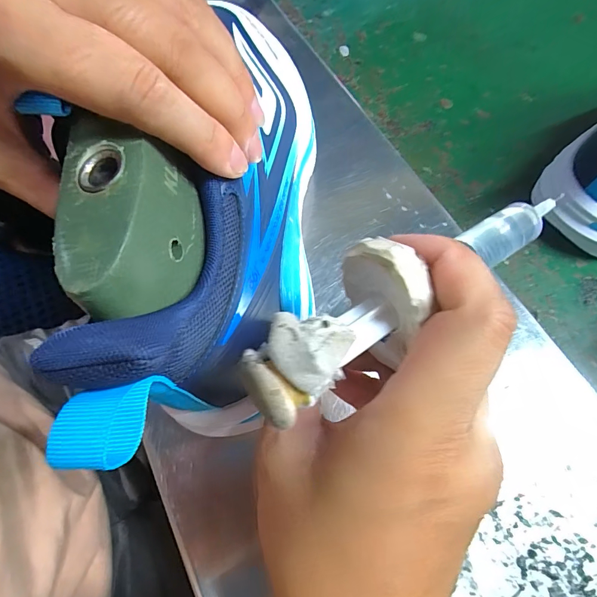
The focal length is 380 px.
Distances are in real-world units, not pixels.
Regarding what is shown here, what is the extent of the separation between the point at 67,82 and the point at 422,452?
0.136m

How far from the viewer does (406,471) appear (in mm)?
96

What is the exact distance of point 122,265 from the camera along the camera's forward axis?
10.8 cm

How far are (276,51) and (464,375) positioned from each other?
0.242 metres

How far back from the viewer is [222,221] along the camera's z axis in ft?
0.474

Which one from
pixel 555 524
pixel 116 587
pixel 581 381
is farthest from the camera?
pixel 116 587

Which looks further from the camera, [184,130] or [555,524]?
[555,524]

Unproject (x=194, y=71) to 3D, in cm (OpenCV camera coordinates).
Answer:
(-3.3, -7.3, 12.2)

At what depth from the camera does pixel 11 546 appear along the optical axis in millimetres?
237

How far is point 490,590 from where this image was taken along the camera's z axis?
0.174m

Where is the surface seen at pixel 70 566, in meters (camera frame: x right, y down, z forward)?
(-0.163, 0.191, 0.271)

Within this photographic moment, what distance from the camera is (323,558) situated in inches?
4.10

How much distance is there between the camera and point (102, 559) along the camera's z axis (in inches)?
11.40

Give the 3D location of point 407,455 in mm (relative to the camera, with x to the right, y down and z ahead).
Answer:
(27, 40, 96)

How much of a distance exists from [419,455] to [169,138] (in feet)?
0.388

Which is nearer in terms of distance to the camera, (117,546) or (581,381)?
(581,381)

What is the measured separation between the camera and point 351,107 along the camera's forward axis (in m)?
0.302

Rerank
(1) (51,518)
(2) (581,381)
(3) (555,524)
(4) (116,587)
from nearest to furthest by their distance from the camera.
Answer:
(3) (555,524), (2) (581,381), (1) (51,518), (4) (116,587)

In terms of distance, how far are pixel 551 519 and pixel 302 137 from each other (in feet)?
0.816

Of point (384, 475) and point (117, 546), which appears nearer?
point (384, 475)

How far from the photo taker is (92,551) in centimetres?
28.6

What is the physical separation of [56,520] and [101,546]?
4.7 centimetres

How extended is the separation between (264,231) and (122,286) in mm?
74
